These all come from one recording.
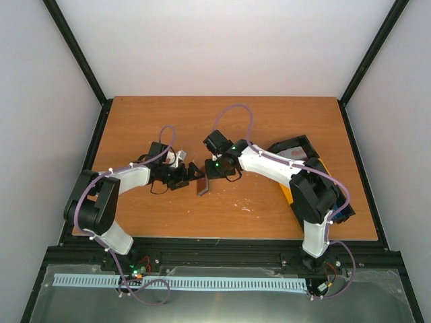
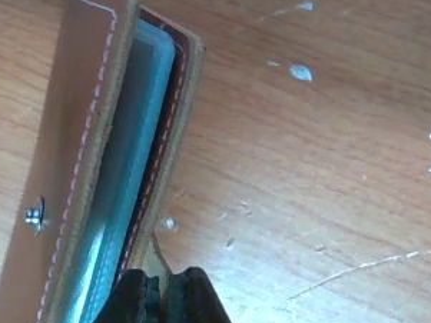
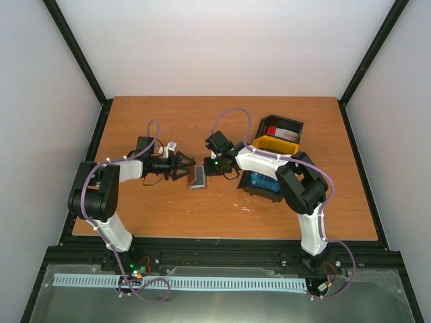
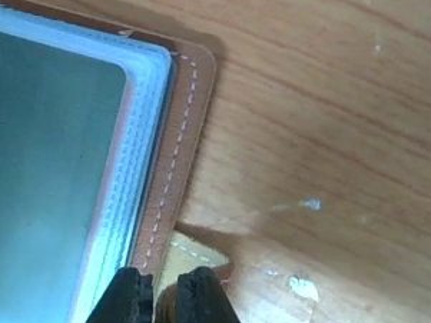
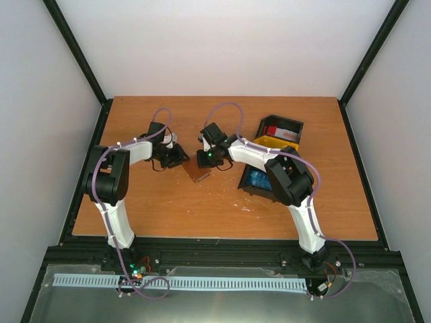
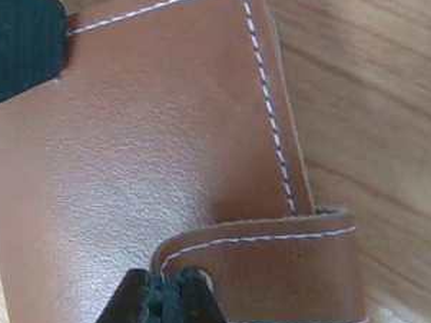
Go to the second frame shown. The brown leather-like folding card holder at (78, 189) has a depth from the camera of 10 cm.
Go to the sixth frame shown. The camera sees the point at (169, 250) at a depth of 10 cm.
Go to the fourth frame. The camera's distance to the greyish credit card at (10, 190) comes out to 13 cm.
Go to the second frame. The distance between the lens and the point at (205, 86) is 16 cm.
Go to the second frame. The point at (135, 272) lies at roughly 9 cm from the camera.
